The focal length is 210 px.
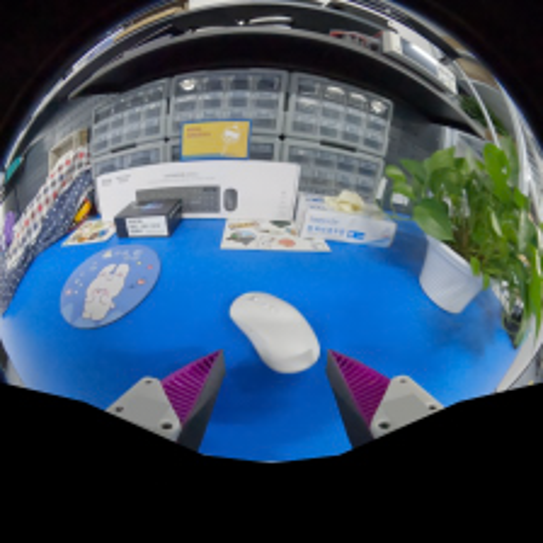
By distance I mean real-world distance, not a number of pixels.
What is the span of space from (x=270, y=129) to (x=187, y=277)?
1.227 ft

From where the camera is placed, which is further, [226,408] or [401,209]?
[401,209]

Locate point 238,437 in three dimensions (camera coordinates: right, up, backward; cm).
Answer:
(-2.9, -14.4, -13.8)

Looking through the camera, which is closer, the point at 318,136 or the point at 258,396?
the point at 258,396

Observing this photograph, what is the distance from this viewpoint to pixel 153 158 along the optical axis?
421 mm

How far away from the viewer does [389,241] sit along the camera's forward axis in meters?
0.436

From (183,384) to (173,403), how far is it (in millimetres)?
21

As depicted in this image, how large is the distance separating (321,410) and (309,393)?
22 millimetres

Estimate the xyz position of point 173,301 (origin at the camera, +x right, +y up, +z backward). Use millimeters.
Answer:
(-132, -41, -260)

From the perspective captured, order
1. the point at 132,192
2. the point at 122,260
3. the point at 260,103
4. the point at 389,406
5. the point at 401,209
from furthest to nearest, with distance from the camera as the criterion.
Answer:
the point at 401,209 → the point at 132,192 → the point at 260,103 → the point at 122,260 → the point at 389,406

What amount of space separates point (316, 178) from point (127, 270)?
46.8 centimetres

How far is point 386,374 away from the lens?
0.641 ft

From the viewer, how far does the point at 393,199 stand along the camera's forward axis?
0.680 meters

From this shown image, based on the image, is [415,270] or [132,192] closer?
[415,270]

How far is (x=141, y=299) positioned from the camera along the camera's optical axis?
252 mm

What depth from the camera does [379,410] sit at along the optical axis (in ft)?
0.225

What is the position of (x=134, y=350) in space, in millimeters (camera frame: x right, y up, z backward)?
(-157, -91, -191)

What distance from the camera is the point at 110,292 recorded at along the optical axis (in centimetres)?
25.1

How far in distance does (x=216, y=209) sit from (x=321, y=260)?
0.261 meters

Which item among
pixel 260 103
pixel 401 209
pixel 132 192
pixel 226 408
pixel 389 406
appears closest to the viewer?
pixel 389 406

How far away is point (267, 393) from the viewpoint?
0.178 m

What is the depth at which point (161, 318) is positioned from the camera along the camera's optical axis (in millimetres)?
234

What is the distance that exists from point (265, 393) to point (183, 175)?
0.441 meters
